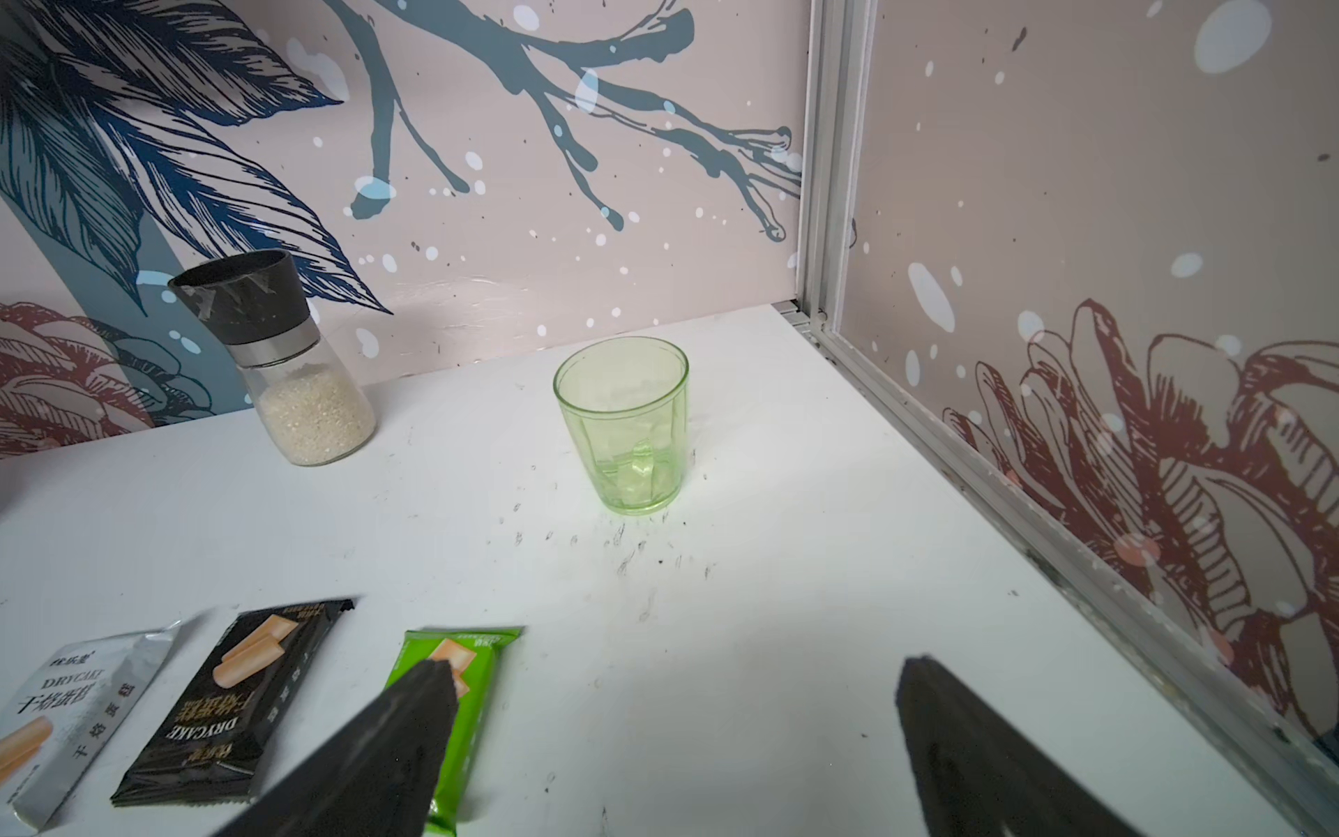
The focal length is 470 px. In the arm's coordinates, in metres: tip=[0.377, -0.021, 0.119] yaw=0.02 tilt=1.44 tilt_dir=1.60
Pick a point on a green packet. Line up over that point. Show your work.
Green packet: pixel (462, 646)
Going straight down, the gripper lands: below the picture
Gap right in the picture ~ -0.098 m
Gap up in the picture ~ 0.066 m
Picture right, in the arm's axes = (cos(yaw), sin(yaw)) = (cos(0.02), sin(0.02)) = (1.000, 0.020)
Picture up, in the arm's axes = (-sin(yaw), cos(yaw)) = (-0.020, 1.000)
Move = gap right * picture right + gap up * picture up = -0.098 * (1.000, 0.020) + 0.066 * (-0.020, 1.000) = (-0.099, 0.064) m
Target = tip + move = (0.377, -0.021) + (-0.099, 0.064) = (0.278, 0.043) m
Distance to move = sqrt((-0.099)**2 + 0.064**2) = 0.118 m
Lined up already (within 0.02 m)? 0.118 >= 0.02, so no
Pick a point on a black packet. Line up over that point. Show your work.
Black packet: pixel (202, 754)
Going straight down, the gripper lands: below the picture
Gap right in the picture ~ -0.191 m
Gap up in the picture ~ 0.031 m
Picture right, in the arm's axes = (cos(yaw), sin(yaw)) = (cos(0.02), sin(0.02)) = (1.000, 0.020)
Picture up, in the arm's axes = (-sin(yaw), cos(yaw)) = (-0.020, 1.000)
Move = gap right * picture right + gap up * picture up = -0.191 * (1.000, 0.020) + 0.031 * (-0.020, 1.000) = (-0.192, 0.027) m
Target = tip + move = (0.377, -0.021) + (-0.192, 0.027) = (0.185, 0.006) m
Distance to move = sqrt((-0.192)**2 + 0.027**2) = 0.194 m
Lined up already (within 0.02 m)? 0.194 >= 0.02, so no
